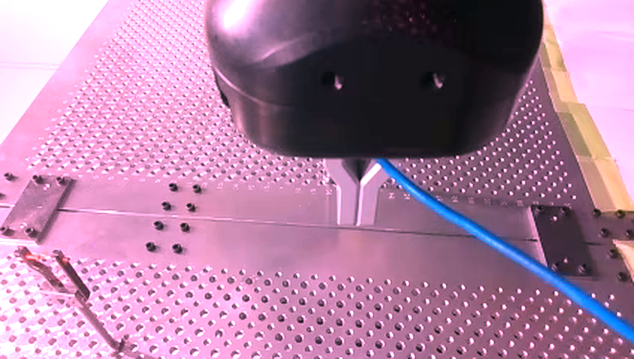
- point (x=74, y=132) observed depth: 0.641 m
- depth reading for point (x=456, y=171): 0.605 m
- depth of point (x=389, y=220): 0.551 m
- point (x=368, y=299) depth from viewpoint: 0.485 m
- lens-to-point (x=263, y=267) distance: 0.506 m
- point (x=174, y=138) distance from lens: 0.638 m
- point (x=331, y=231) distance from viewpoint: 0.539 m
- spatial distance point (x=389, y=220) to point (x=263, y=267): 0.161 m
